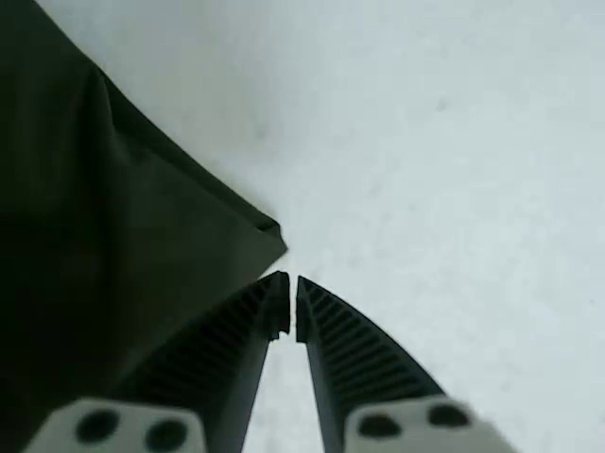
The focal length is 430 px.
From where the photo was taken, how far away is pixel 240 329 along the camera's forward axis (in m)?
0.107

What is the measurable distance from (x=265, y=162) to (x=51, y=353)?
0.370ft

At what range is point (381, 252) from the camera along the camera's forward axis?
0.181 metres

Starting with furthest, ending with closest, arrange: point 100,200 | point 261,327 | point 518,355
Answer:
point 518,355
point 100,200
point 261,327

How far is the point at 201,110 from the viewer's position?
6.62 inches

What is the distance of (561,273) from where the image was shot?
0.192m

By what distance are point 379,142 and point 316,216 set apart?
41 millimetres

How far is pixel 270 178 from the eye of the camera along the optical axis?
6.82 inches

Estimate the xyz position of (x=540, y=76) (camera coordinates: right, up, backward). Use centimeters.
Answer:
(9.8, 6.5, -18.5)

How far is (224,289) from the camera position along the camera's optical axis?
174 millimetres

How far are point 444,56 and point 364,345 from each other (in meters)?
0.134

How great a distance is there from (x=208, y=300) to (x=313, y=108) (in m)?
0.089

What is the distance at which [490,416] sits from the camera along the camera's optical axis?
7.62 inches

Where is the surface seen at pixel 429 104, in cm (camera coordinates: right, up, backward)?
(4.9, 5.2, -17.9)

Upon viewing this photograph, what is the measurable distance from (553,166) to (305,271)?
0.118 meters

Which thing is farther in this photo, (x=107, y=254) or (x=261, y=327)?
(x=107, y=254)

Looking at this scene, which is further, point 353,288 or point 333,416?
point 353,288

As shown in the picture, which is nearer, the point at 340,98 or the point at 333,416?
the point at 333,416

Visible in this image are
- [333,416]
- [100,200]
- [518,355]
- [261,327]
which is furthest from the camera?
[518,355]

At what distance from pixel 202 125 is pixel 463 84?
0.110 meters

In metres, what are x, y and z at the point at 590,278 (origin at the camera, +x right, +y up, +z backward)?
(0.126, -0.024, -0.194)

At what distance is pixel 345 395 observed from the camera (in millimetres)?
85

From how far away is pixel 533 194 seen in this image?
187mm
